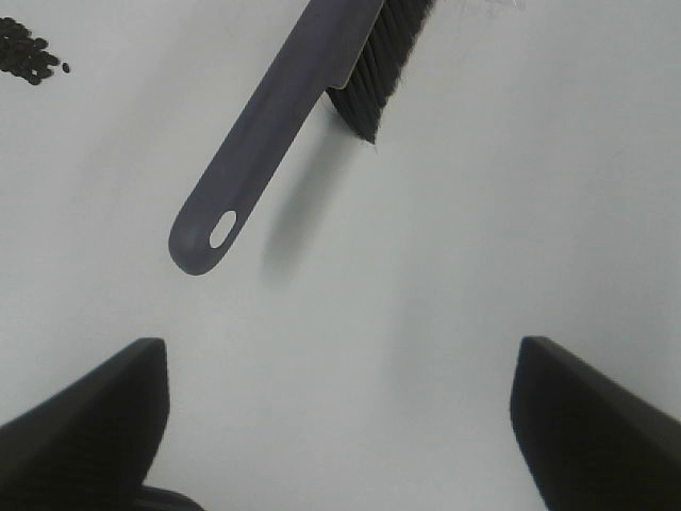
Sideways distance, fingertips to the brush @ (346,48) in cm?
Right: 0.8 centimetres
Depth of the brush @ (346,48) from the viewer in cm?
Approximately 32.0 centimetres
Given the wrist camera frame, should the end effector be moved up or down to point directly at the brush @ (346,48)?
Up
